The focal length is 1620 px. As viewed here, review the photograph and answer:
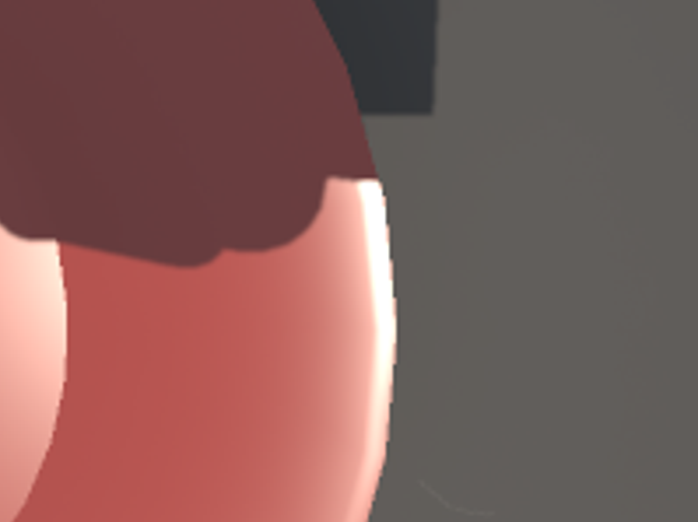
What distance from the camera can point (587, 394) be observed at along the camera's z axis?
227 millimetres

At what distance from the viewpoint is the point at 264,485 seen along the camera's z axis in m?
0.211

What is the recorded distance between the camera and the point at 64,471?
0.216 meters

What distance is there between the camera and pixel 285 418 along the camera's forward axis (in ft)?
0.683
